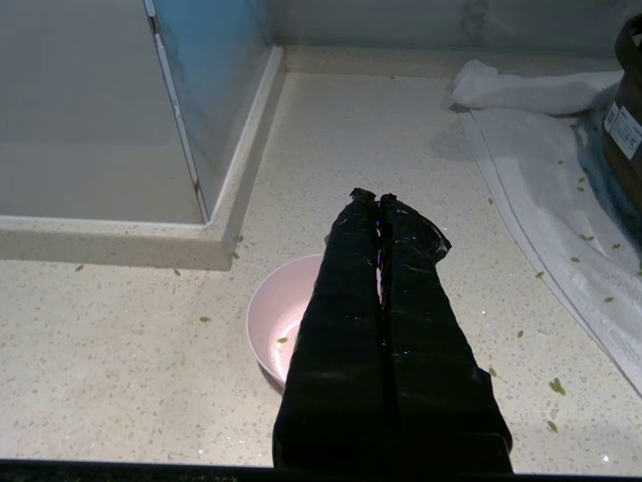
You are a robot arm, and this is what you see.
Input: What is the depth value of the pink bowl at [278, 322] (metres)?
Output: 0.355
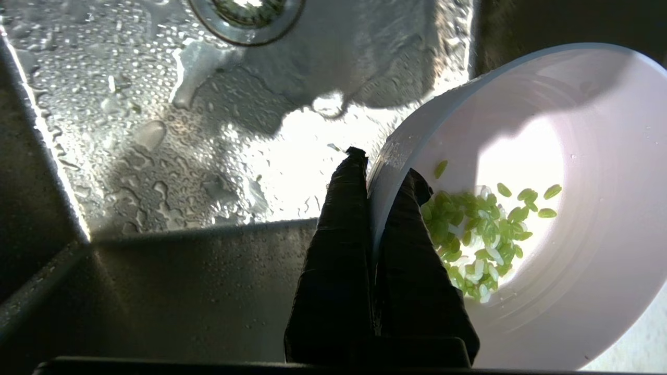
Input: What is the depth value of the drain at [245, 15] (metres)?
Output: 0.328
